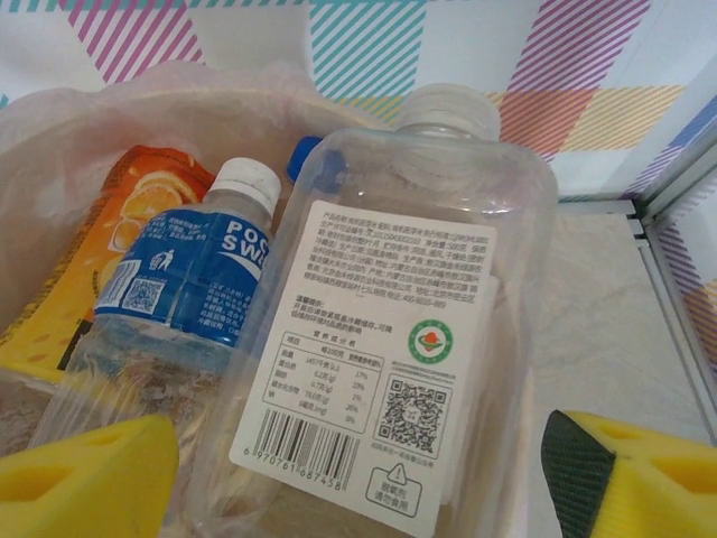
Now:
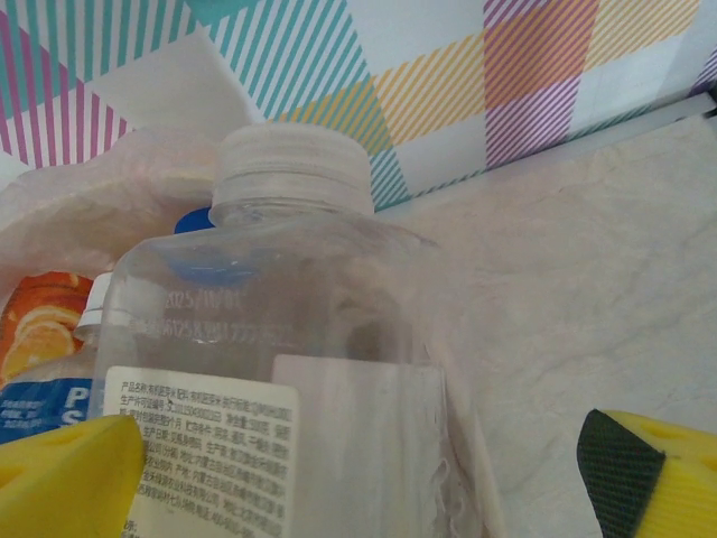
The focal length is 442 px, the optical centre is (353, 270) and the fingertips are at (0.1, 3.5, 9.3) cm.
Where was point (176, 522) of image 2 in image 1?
[365, 302]
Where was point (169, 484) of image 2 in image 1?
[361, 280]
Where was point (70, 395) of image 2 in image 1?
[230, 225]
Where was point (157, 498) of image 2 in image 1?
[347, 288]
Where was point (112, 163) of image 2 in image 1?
[264, 77]
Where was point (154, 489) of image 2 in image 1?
[344, 282]
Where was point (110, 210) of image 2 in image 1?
[242, 112]
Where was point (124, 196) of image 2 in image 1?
[265, 106]
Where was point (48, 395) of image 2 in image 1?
[212, 221]
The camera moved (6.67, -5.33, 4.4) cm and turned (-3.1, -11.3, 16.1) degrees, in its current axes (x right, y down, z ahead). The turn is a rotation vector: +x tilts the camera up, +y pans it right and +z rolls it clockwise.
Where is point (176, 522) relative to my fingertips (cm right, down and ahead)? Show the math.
In image 1: (365, 302)
Lens distortion: small
Without the rotation = (365, 302) rotated by (3.1, 11.3, -16.1) degrees = (458, 262)
Parallax in x = 458 - 176 = 282 px
Pixels from centre = 458 - 353 = 105 px
Depth = (focal length * move right - pixels from centre * move ahead) / parallax = (442 * 6.67 - 105 * 4.4) / 282 = (2948.14 - 462) / 282 = 2486.14 / 282 = 8.8 cm
Right of the camera = (x - centre x) * depth / focal length = (176 - 353) * 8.8 / 442 = -3.5 cm
Down from the camera = (y - centre y) * depth / focal length = (522 - 270) * 8.8 / 442 = 5.0 cm
Offset = (right, down, depth) - fingertips = (-3.5, 5.0, 8.8) - (0.1, 3.5, 9.3) = (-3.6, 1.5, -0.5) cm
Between the fingers? maybe
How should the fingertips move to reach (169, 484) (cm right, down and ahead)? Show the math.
In image 1: (361, 280)
Lens distortion: small
Without the rotation = (361, 280) rotated by (3.1, 11.3, -16.1) degrees = (448, 241)
Parallax in x = 448 - 169 = 279 px
Pixels from centre = 448 - 353 = 95 px
Depth = (focal length * move right - pixels from centre * move ahead) / parallax = (442 * 6.67 - 95 * 4.4) / 279 = (2948.14 - 418) / 279 = 2530.14 / 279 = 9.1 cm
Right of the camera = (x - centre x) * depth / focal length = (169 - 353) * 9.1 / 442 = -3.8 cm
Down from the camera = (y - centre y) * depth / focal length = (484 - 270) * 9.1 / 442 = 4.4 cm
Offset = (right, down, depth) - fingertips = (-3.8, 4.4, 9.1) - (0.1, 3.5, 9.3) = (-3.9, 0.9, -0.2) cm
Between the fingers? maybe
